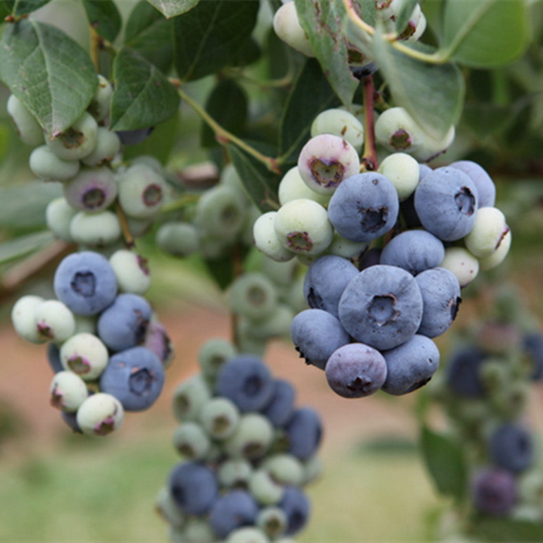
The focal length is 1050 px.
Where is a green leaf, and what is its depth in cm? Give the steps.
Pixel: (422, 88)
Endpoints: (374, 41), (458, 119)
Span in pixels = √((458 - 374)² + (119 - 41)²) = 115 px
True span ≈ 2.2 cm
Depth = focal length · true span / span in pixels = 1050 · 2.2 / 115 = 20.1 cm
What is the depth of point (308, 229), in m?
0.212
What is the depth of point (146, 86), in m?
0.249
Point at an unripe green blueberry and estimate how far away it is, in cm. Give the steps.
Pixel: (327, 163)
Endpoints: (301, 176), (354, 148)
Span in pixels = √((354 - 301)² + (176 - 148)²) = 60 px
True span ≈ 1.2 cm
Depth = focal length · true span / span in pixels = 1050 · 1.2 / 60 = 21.0 cm
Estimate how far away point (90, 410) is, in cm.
24.0
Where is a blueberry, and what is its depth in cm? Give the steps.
Pixel: (381, 306)
Endpoints: (351, 335), (412, 276)
Span in pixels = √((412 - 351)² + (335 - 276)²) = 85 px
True span ≈ 1.7 cm
Depth = focal length · true span / span in pixels = 1050 · 1.7 / 85 = 21.0 cm
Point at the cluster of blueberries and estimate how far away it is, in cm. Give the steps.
Pixel: (98, 339)
Endpoints: (86, 251), (112, 431)
Span in pixels = √((112 - 86)² + (431 - 251)²) = 182 px
True span ≈ 4.3 cm
Depth = focal length · true span / span in pixels = 1050 · 4.3 / 182 = 24.8 cm
